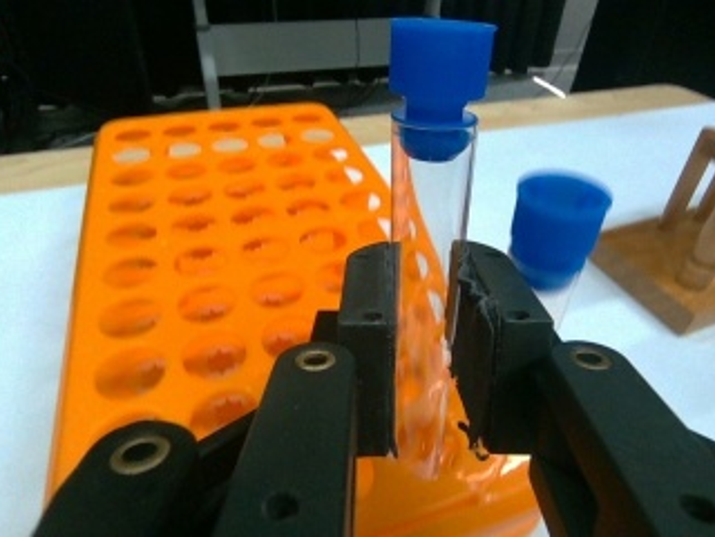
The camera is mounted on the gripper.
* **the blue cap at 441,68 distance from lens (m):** 0.062
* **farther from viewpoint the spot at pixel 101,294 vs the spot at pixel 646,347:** spot at pixel 646,347
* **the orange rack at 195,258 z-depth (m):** 0.177
